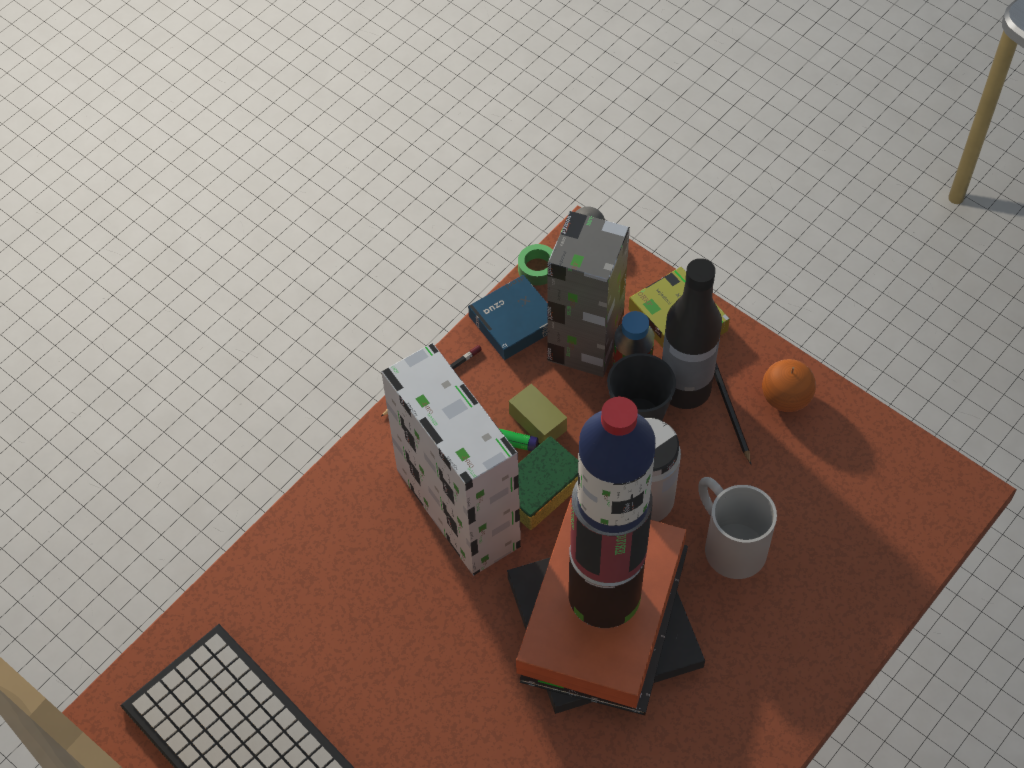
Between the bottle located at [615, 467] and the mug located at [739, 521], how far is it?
About 45 cm apart.
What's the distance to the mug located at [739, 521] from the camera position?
The depth is 182 cm.
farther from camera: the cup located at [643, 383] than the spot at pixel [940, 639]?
No
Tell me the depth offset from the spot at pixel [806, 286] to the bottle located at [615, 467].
That's about -152 cm.
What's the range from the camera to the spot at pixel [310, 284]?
The depth is 295 cm.
